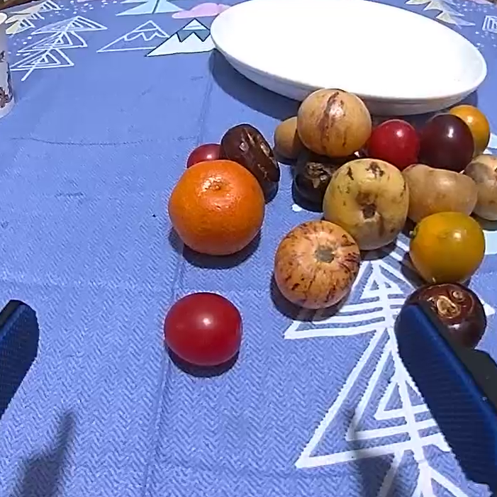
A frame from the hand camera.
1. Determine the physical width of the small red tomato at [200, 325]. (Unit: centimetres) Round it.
3 cm
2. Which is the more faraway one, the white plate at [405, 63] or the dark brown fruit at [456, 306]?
the white plate
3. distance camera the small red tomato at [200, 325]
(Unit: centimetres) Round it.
16 cm
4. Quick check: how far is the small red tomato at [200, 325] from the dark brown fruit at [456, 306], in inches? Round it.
4 in
